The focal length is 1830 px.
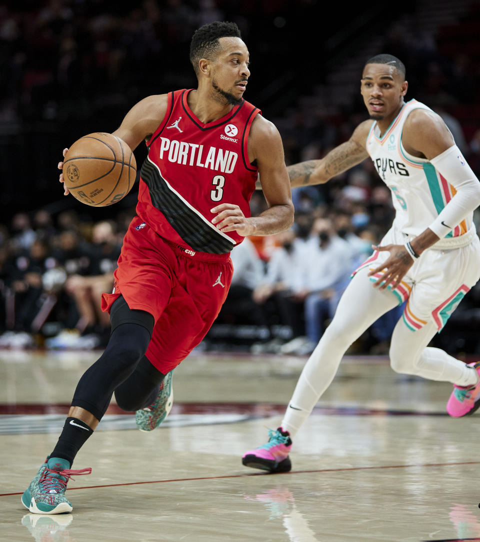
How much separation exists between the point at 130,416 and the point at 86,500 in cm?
586

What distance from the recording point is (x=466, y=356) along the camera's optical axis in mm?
23531

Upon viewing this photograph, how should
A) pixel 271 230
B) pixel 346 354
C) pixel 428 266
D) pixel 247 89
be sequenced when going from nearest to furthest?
pixel 271 230 → pixel 428 266 → pixel 346 354 → pixel 247 89

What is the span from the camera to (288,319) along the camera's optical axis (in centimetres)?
2698

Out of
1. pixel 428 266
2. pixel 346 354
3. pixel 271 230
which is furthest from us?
pixel 346 354

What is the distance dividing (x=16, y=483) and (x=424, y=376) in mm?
3285

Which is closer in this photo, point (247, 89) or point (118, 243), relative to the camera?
point (118, 243)

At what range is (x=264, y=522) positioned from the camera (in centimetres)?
684

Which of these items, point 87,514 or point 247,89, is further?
point 247,89

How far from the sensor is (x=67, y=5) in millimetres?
42875

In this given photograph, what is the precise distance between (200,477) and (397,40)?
81.4 feet

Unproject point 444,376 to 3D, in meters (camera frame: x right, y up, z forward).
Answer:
(1.21, -0.62, 10.77)

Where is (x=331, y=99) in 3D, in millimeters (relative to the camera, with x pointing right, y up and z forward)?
(1885, 3543, 37750)

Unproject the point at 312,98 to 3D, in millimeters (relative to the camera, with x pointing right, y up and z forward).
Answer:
(1525, 3630, 38562)

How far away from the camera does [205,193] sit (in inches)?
344

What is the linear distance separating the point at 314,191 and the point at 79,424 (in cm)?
2303

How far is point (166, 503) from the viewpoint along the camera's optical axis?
7.62 meters

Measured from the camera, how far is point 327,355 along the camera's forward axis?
9.80 meters

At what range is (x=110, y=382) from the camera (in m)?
7.58

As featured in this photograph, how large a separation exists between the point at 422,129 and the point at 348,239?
1650cm

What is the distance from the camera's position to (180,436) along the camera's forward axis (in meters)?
11.5

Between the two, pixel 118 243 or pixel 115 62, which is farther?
pixel 115 62

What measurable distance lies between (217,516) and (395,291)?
129 inches
